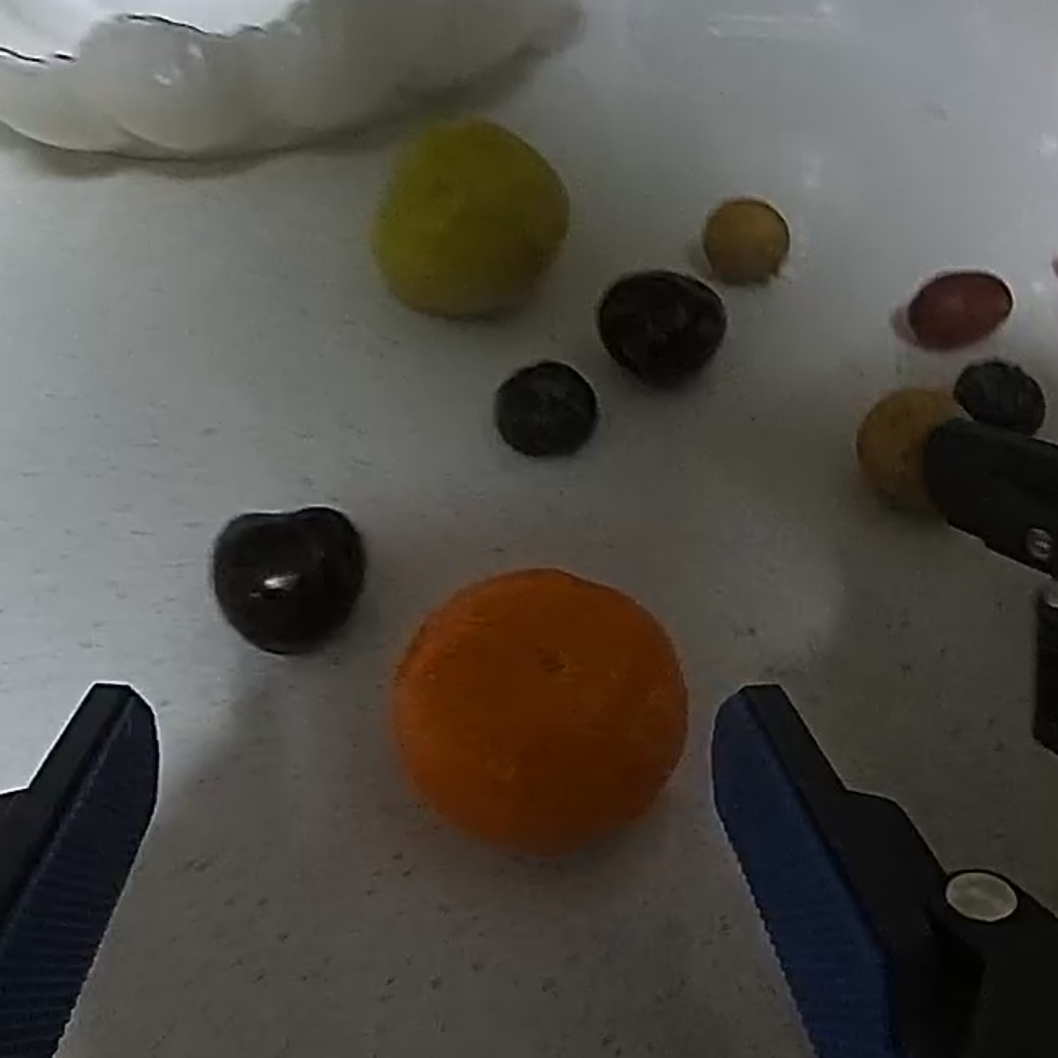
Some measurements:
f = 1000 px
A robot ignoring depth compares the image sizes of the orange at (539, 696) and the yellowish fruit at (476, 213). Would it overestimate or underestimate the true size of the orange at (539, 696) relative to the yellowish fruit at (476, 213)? overestimate
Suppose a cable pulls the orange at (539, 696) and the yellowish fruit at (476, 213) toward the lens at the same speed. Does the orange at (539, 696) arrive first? yes
